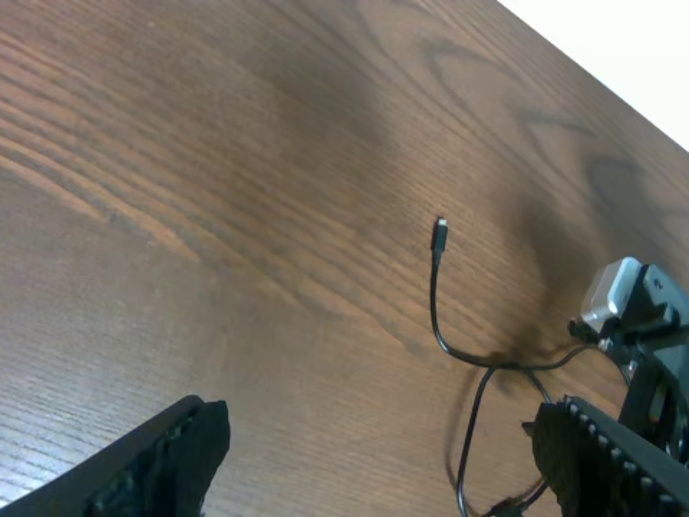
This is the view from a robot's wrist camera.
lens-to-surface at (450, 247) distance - 387 mm
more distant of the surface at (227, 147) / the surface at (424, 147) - the surface at (424, 147)
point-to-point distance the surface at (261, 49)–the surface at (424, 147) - 148 mm
